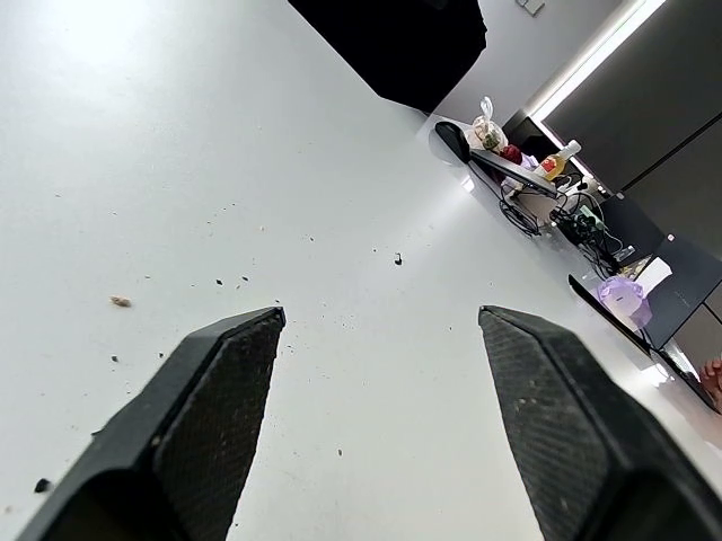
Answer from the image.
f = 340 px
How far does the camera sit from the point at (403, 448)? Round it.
Estimated at 15 cm.

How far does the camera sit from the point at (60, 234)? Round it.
Estimated at 12 cm.

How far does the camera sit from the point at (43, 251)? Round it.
Estimated at 11 cm.

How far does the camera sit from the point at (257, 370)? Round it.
Estimated at 8 cm.

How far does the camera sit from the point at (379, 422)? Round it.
Estimated at 15 cm.

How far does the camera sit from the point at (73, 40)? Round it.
Estimated at 18 cm.

